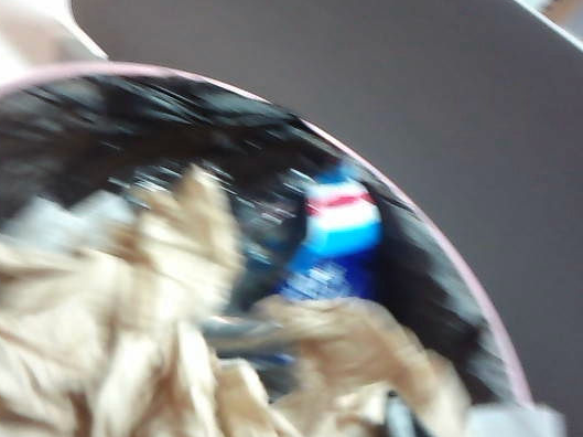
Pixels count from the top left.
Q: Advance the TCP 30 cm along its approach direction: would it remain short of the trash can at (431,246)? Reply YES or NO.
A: NO
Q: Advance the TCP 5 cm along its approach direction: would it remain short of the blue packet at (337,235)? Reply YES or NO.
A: YES
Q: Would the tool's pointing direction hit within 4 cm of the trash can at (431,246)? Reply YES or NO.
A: NO
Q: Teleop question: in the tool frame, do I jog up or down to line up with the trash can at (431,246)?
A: Down
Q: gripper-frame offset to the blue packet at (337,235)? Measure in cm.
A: Right 3.5 cm, then down 4.6 cm, then forward 11.7 cm
